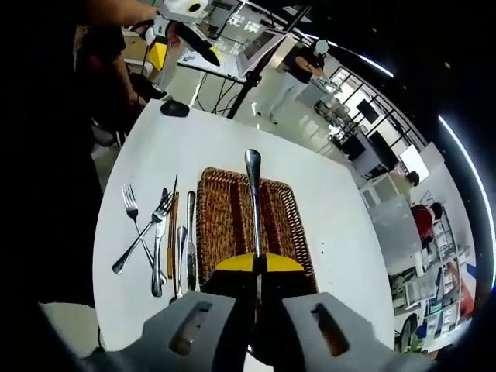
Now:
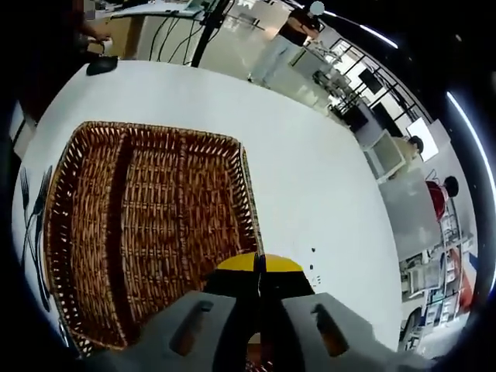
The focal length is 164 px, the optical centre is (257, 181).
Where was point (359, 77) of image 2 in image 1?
[358, 108]
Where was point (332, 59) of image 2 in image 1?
[332, 89]
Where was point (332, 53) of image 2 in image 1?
[333, 83]
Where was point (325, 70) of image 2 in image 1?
[326, 100]
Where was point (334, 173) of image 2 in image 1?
[332, 201]
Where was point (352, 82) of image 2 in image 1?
[351, 111]
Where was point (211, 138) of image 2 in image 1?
[276, 184]
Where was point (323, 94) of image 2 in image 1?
[323, 123]
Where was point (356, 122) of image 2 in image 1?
[354, 150]
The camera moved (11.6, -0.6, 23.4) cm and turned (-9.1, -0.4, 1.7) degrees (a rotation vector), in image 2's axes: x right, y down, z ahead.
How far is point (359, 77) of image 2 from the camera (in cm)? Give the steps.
In image 1: (358, 108)
Lens distortion: too large to triangulate
Estimated depth ≈ 268.8 cm
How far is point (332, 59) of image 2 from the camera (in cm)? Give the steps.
In image 1: (332, 89)
Lens distortion: too large to triangulate
Estimated depth ≈ 373.6 cm
